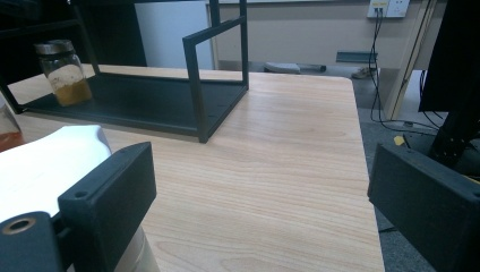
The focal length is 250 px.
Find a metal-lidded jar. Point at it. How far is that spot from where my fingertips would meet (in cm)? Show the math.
Where the fingertips would meet: pixel (259, 155), depth ≈ 11.2 cm
Metal-lidded jar: pixel (61, 70), depth ≈ 47.3 cm
Ahead = object depth - fingertip depth = 47.3 - 11.2 = 36.1 cm
Right of the fingertips ≈ -35.3 cm
Down from the fingertips ≈ -13.7 cm
Straight-line distance = √(ahead² + right² + down²) = √(36.1² + (-35.3)² + (-13.7)²) = 52.3 cm
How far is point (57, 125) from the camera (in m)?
0.447
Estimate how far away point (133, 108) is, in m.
0.464
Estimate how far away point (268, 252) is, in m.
0.211
